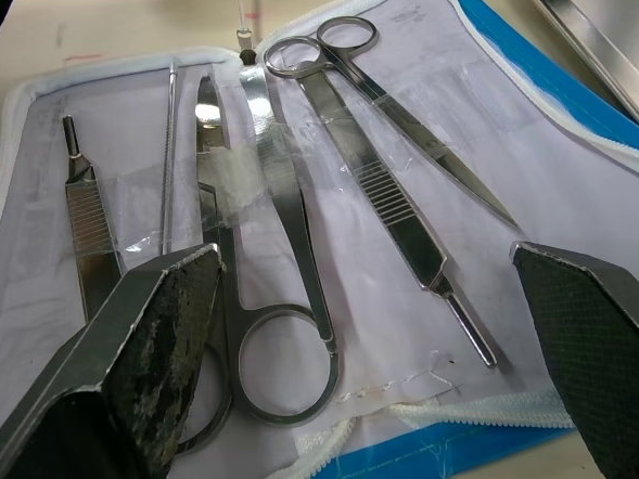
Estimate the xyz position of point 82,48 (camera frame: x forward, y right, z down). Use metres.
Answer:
(0.186, -0.104, -0.084)

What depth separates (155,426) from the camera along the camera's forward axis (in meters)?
0.065

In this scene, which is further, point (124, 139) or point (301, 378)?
point (124, 139)

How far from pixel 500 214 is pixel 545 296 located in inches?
1.16

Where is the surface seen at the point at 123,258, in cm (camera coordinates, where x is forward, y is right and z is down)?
(11.1, -5.1, 0.5)

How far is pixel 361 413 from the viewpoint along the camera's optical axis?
88 millimetres

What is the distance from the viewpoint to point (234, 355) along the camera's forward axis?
0.316 ft

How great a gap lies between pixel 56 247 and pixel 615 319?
12.7 cm

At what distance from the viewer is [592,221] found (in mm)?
100

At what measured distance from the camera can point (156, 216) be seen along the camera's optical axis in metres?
0.118

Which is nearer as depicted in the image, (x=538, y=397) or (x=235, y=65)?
(x=538, y=397)

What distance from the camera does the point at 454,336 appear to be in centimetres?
9.4

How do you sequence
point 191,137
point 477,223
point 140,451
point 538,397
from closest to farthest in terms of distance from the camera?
1. point 140,451
2. point 538,397
3. point 477,223
4. point 191,137

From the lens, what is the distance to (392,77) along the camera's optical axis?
0.479ft

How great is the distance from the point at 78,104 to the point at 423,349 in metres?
0.144

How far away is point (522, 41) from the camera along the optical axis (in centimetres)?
14.8

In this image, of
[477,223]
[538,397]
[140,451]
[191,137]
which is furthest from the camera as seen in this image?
[191,137]

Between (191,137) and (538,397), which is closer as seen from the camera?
(538,397)

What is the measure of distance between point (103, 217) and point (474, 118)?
0.112 meters

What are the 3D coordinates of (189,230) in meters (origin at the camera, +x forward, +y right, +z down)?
(0.115, -0.035, -0.003)

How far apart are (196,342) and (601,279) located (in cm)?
7.5

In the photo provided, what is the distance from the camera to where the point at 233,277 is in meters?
0.107

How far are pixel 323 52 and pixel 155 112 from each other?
2.55 inches
